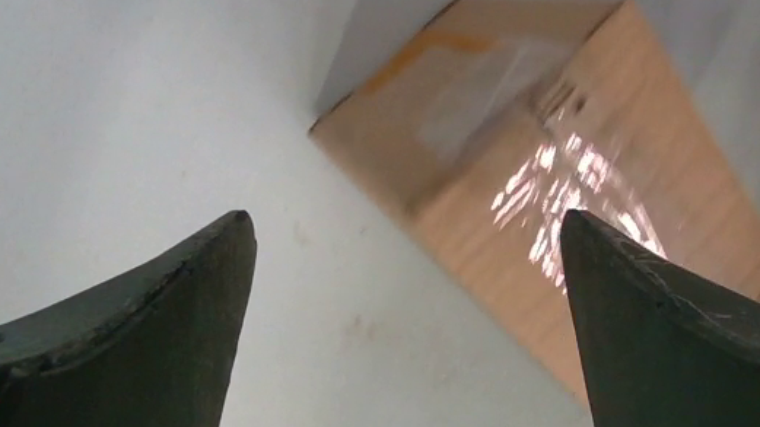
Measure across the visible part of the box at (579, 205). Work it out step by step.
Real size ≈ 9.5 cm
Edges: (476, 297), (692, 105)
Size in pixels = sqrt((692 - 476)^2 + (297 - 105)^2) = 289 px
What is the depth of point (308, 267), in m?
0.305
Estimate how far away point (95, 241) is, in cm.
26.7
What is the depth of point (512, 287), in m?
0.198
